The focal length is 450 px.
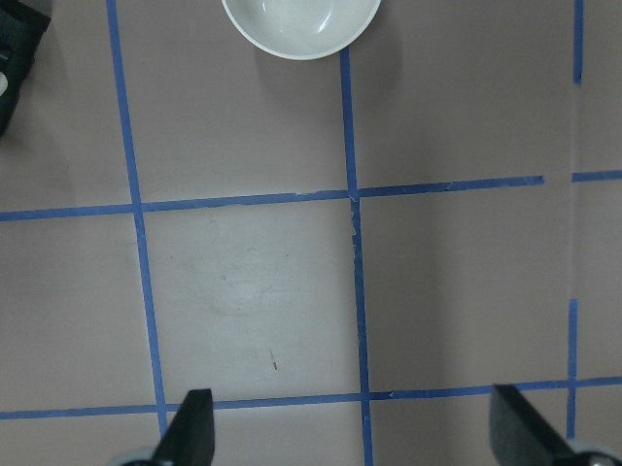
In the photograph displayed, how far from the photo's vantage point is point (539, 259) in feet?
1.64

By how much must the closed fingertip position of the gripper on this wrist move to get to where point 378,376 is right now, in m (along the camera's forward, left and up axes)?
(0.362, -0.063, -0.107)

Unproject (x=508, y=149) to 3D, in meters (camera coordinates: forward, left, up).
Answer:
(0.482, -0.209, 0.091)

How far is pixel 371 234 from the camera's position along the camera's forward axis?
0.50 meters

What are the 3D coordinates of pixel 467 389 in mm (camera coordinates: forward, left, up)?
(524, -179, -180)

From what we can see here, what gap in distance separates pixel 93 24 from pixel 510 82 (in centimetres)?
43.9

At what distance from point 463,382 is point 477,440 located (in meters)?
0.07

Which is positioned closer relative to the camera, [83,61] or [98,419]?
[83,61]

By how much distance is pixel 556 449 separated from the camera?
0.11 metres

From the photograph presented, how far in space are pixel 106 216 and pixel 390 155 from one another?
0.32 m

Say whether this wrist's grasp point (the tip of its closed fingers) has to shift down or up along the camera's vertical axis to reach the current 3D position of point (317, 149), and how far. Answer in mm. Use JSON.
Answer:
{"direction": "up", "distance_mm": 149}

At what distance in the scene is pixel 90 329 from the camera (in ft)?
1.70

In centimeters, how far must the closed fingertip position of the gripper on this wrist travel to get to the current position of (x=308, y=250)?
34.4

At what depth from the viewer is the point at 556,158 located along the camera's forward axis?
0.48 m

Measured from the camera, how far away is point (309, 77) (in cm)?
47.4

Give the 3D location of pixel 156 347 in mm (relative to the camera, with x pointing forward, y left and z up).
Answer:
(521, 181, -130)

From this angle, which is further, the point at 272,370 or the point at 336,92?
the point at 272,370

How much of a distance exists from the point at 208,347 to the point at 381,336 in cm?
19.9

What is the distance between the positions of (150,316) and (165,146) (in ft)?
0.64

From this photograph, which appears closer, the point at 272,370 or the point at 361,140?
the point at 361,140

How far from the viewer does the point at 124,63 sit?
47.4 cm

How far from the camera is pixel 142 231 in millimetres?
501

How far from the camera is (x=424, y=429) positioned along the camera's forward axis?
0.53 m

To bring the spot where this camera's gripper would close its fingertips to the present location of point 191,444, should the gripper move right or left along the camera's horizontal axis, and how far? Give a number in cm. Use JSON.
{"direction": "left", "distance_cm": 4.5}

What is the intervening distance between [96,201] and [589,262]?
549 mm
